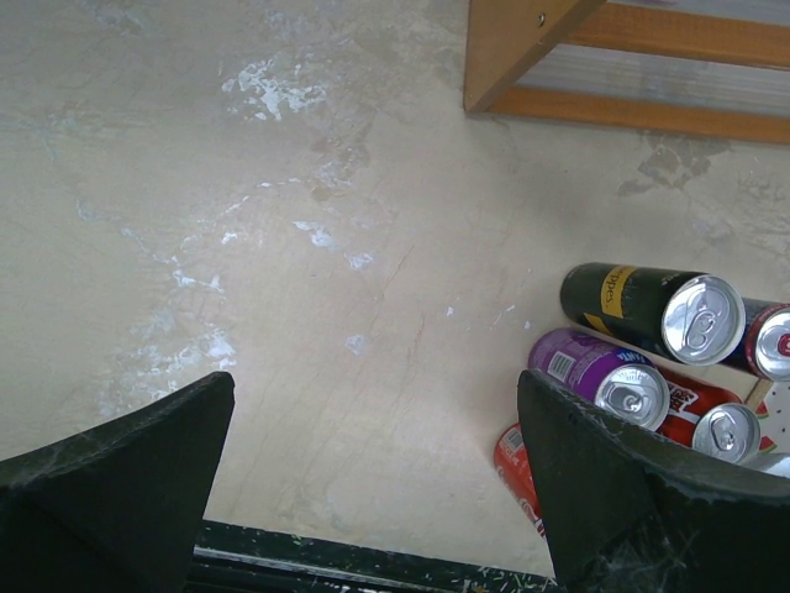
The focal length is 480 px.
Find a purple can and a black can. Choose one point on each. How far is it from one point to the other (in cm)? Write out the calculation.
Purple can: pixel (605, 373), depth ~ 32.0 cm
Black can: pixel (681, 315), depth ~ 28.3 cm
Difference across the image ~ 5.0 cm
Depth difference = 32.0 - 28.3 = 3.7 cm
Total distance = sqrt(difference across the image**2 + depth difference**2) = sqrt(5.0**2 + 3.7**2) = 6.2 cm
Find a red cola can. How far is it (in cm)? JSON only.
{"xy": [709, 419], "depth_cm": 32.9}
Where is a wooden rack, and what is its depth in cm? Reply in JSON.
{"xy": [514, 33], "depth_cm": 28.0}
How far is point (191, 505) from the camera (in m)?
0.12
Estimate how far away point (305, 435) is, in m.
0.41
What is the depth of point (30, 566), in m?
0.07
